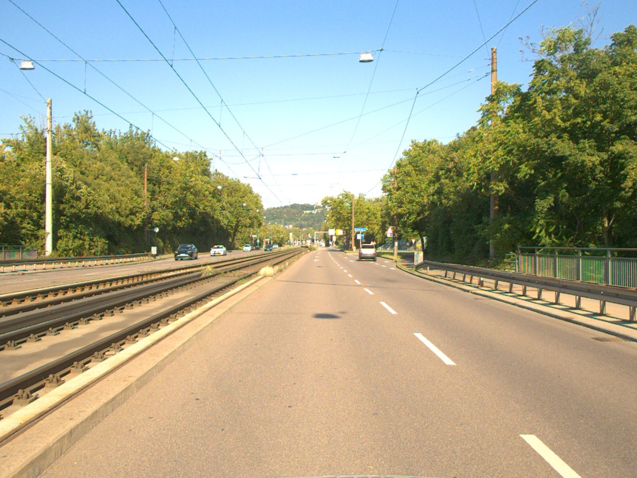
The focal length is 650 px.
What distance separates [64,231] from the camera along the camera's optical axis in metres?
53.7

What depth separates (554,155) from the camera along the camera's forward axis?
2589 centimetres

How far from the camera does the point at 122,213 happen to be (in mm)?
71170

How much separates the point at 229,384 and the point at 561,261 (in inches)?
828

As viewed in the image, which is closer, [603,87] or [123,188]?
[603,87]

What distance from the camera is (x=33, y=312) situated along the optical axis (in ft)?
44.4

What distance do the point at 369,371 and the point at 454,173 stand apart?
156 ft

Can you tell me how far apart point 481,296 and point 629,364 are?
38.2 ft

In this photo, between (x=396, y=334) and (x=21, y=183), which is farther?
(x=21, y=183)

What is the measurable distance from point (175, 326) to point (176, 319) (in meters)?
2.00

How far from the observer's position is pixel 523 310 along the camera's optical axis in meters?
15.6

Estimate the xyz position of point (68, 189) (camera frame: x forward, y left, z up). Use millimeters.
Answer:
(54886, 20923, 3946)

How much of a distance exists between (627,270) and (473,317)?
8578mm

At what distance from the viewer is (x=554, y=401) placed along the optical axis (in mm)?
6351

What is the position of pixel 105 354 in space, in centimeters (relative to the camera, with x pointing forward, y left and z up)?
(852, 276, -144)

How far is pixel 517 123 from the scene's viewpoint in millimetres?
30562

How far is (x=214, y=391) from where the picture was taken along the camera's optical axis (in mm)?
6562

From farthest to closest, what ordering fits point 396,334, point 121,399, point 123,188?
point 123,188 → point 396,334 → point 121,399

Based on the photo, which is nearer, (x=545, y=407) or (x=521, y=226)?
(x=545, y=407)

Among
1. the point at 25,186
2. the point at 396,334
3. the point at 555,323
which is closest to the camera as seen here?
the point at 396,334

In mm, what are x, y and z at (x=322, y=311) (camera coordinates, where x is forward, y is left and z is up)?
(14286, -102, -1531)

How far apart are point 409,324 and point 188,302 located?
261 inches

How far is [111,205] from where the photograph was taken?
224ft
